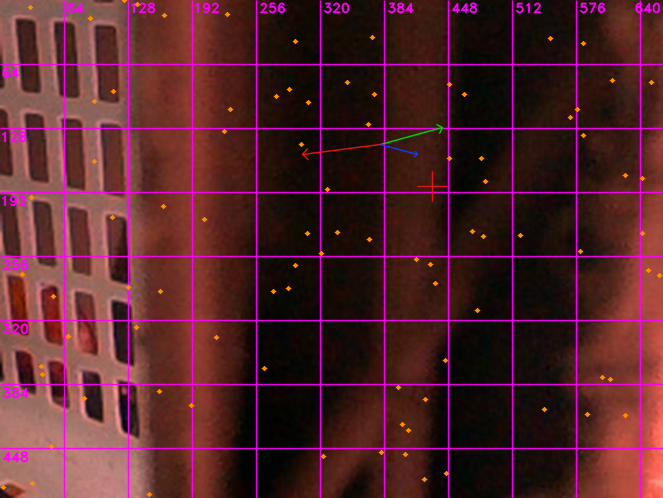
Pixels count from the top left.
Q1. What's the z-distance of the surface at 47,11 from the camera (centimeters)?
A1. 27.5

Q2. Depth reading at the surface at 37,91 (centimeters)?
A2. 28.6

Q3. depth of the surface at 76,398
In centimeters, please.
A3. 31.1

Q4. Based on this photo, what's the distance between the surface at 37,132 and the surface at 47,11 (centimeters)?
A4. 3.5

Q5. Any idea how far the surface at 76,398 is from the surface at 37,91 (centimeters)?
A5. 9.4

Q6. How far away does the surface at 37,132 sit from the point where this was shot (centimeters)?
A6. 29.0

